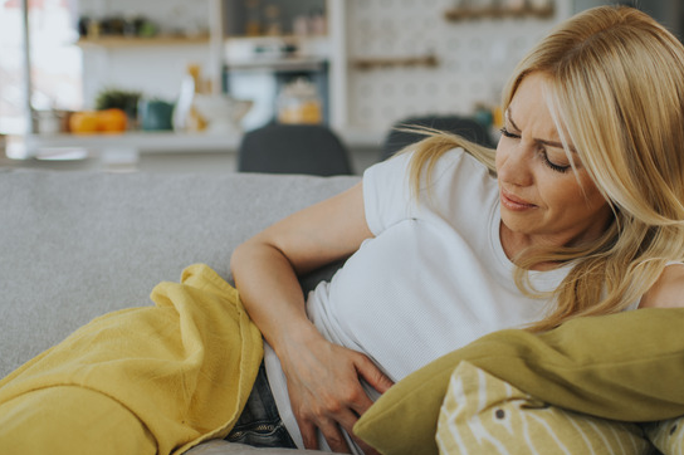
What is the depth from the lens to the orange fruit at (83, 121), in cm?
394.9
